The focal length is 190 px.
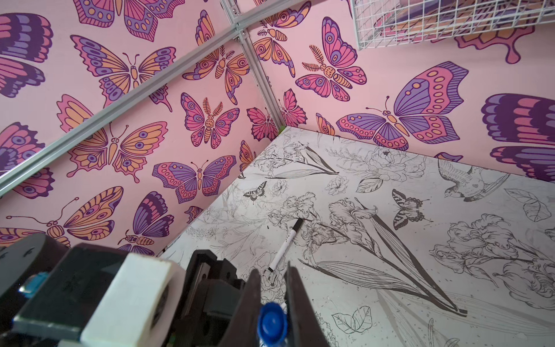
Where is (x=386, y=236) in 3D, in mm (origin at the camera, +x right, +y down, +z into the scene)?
(231, 129, 396)

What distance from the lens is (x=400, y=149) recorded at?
53.7 centimetres

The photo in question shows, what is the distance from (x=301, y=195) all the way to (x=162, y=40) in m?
0.57

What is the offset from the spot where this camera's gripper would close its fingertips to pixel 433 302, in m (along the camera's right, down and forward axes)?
(0.254, 0.146, 0.212)

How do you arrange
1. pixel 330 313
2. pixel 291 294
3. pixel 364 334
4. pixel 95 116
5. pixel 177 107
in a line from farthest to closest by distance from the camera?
pixel 177 107, pixel 95 116, pixel 330 313, pixel 364 334, pixel 291 294

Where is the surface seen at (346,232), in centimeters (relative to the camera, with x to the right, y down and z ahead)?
(16.5, 13.3, 43.6)

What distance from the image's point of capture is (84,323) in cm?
6.8

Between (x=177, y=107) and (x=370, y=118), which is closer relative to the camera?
(x=370, y=118)

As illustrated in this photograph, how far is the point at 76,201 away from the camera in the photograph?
0.54 meters

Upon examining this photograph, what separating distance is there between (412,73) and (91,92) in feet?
2.50

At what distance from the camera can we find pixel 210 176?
0.76m

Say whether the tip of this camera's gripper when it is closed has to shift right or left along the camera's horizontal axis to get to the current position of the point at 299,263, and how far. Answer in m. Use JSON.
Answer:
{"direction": "right", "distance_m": 0.061}

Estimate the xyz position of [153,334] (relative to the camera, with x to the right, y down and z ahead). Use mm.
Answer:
(-50, 65, 82)

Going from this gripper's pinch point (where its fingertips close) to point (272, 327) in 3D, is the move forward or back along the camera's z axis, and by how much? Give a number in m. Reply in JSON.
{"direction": "back", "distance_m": 0.018}

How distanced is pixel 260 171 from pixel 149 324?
64.1 cm

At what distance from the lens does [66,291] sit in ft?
0.24

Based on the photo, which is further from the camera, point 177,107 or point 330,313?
point 177,107

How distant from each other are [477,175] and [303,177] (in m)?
0.38

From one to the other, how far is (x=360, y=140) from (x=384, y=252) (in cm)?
34.6

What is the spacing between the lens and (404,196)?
434 millimetres

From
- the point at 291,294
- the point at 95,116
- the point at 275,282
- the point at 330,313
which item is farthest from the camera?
the point at 95,116

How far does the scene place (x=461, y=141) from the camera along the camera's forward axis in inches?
16.41

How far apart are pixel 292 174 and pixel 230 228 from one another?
0.807ft

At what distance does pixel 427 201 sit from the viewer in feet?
1.33

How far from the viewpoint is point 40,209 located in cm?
49.9

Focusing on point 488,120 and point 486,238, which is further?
point 488,120

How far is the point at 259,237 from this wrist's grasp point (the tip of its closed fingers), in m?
0.45
